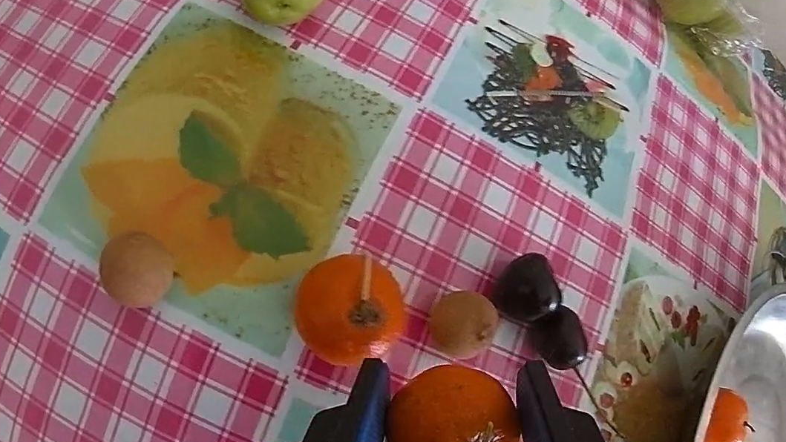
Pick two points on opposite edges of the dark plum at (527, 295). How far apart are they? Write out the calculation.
Real size ≈ 2.5 cm
Endpoints: (510, 261), (538, 317)
Size in the image = √((538 - 510)² + (317 - 261)²) = 63 px
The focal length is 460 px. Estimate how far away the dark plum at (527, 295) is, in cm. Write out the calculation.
Distance from the camera = focal length · real size / size in the image = 460 · 2.5 / 63 = 18.3 cm
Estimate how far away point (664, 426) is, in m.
0.218
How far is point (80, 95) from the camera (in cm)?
13.6
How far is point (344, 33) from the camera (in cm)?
18.6
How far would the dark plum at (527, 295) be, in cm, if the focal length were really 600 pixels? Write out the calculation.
Distance from the camera = focal length · real size / size in the image = 600 · 2.5 / 63 = 23.8 cm
